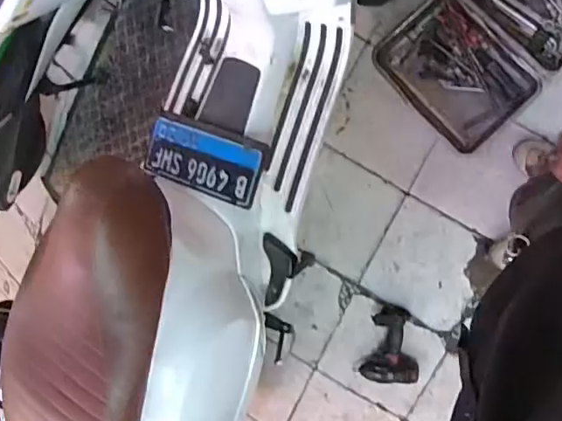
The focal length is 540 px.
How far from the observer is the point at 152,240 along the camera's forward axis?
831 millimetres

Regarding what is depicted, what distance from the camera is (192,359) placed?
1.009m

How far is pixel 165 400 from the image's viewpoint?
3.244ft

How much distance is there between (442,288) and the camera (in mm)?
1344

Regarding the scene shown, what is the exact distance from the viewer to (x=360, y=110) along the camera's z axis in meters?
1.389

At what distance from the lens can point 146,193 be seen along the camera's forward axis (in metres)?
0.819

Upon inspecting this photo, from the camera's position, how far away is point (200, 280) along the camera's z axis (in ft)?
3.345

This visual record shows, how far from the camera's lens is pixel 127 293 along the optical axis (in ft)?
2.679

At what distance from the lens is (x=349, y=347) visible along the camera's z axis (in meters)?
1.465
